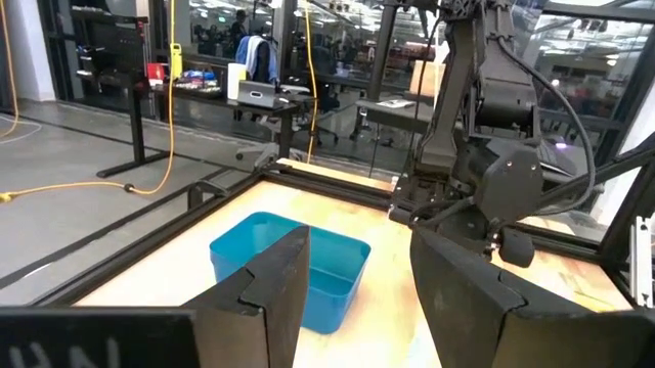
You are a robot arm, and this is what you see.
If the end effector travels 20 centimetres straight along where it's pointed, does it stop short of the blue bin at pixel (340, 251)? Yes or no?
Answer:
yes
